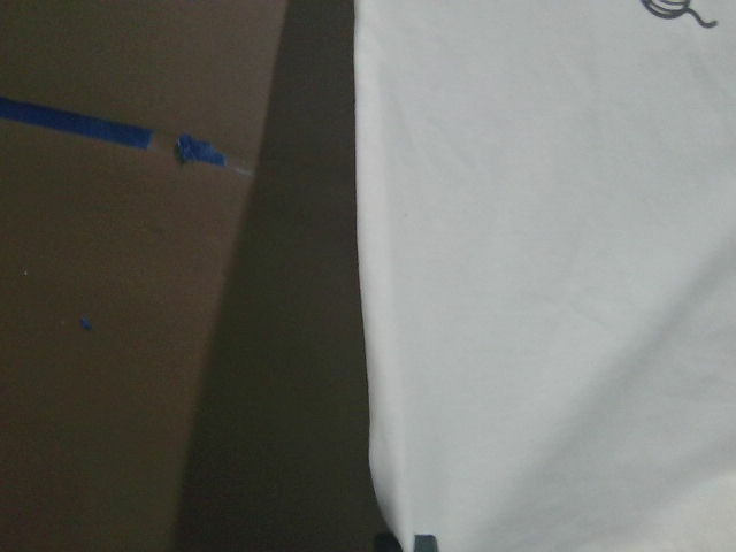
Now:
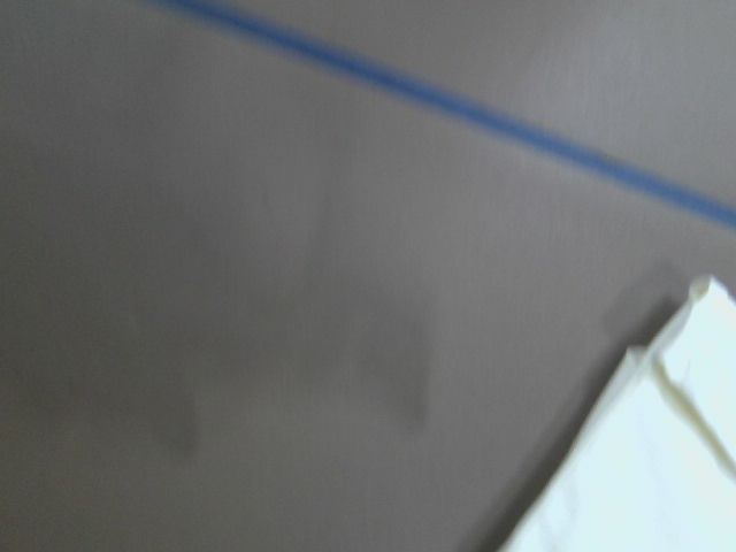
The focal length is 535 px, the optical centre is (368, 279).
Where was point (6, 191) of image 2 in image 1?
out of view
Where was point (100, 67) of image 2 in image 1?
out of view
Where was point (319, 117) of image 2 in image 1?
out of view
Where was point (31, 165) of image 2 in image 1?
out of view
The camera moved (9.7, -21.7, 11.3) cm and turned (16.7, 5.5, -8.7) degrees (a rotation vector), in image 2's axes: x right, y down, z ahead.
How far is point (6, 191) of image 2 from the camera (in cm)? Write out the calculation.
Match in image 1: out of view, so can't triangulate
Depth: about 19.4 cm
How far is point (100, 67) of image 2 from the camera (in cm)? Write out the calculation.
Match in image 1: out of view, so can't triangulate
Depth: about 20.4 cm
